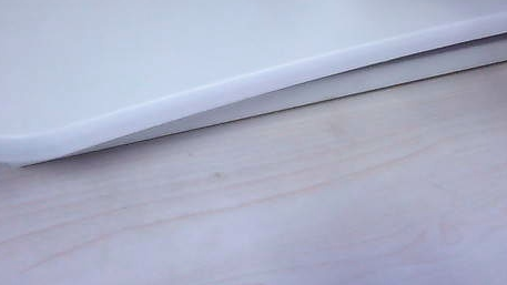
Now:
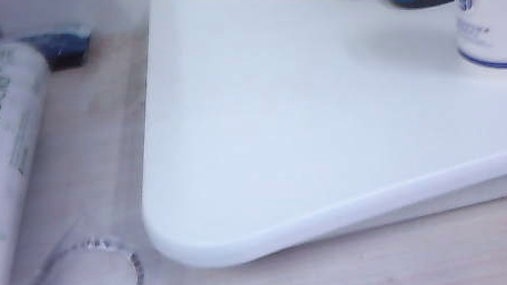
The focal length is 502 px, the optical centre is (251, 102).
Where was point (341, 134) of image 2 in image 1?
[176, 29]
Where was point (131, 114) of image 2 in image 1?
out of view
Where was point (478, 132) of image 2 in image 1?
[310, 33]
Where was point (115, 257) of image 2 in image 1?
out of view
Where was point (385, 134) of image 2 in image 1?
[221, 31]
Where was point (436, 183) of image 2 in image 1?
[266, 79]
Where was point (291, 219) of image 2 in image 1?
[112, 110]
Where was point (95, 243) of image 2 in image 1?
out of view
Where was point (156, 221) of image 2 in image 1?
out of view
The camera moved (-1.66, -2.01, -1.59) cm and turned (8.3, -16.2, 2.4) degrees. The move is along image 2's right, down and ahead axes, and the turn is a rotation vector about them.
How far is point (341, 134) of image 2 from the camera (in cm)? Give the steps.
Same point in image 1: (176, 29)
Lens distortion: small
Corrected for the turn = (176, 29) rotated by (-8.3, 16.2, -2.4) degrees = (318, 103)
Shift in y = 103 - 134 = -31 px
Pixels from centre = 103 - 102 = 1 px
Depth = (focal length × move down - pixels from centre × move ahead) / shift = (502 × (-2.01) - 1 × (-1.59)) / (-31) = (-1009.02 - (-1.59)) / (-31) = -1007.43 / (-31) = 32.5 cm
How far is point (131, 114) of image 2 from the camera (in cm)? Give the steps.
Same point in image 1: out of view, so can't triangulate
Depth by eye ≈ 49.9 cm
